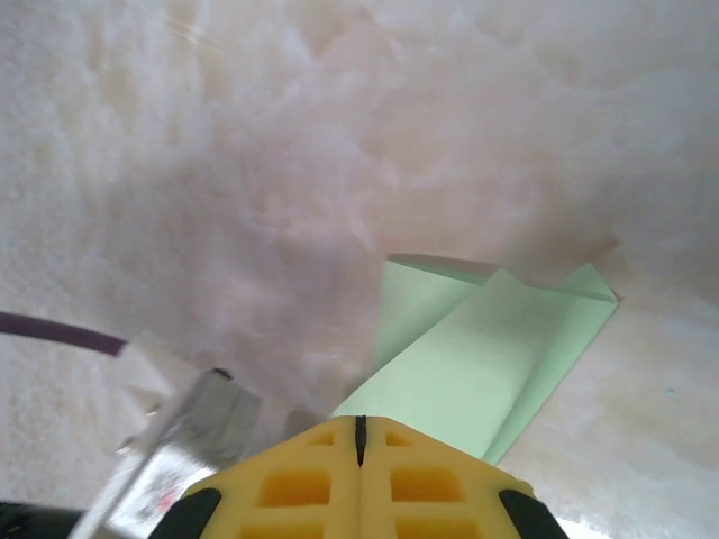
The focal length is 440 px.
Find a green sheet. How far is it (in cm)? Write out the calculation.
Position in the image: (473, 350)
Edge pixels: (380, 315), (566, 372)
Span in pixels = sqrt((566 - 380)**2 + (372 - 315)**2) = 195 px
Physical span ~ 7.0 cm
Depth = focal length * physical span / span in pixels = 440 * 7.0 / 195 = 15.8 cm
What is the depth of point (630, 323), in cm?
12.2
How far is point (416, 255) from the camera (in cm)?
16.6
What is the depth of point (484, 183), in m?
0.15
